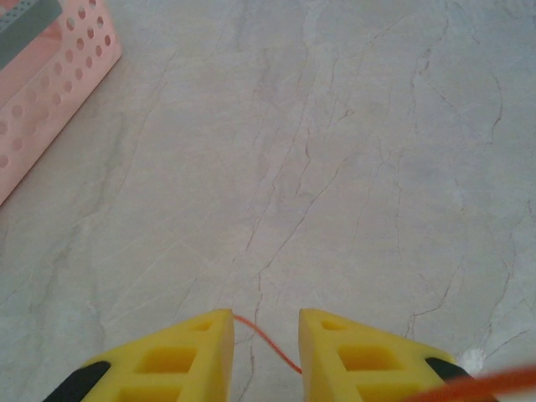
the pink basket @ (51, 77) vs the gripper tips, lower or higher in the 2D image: Higher.
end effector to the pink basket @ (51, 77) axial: 171 mm.
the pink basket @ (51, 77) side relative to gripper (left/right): Left.
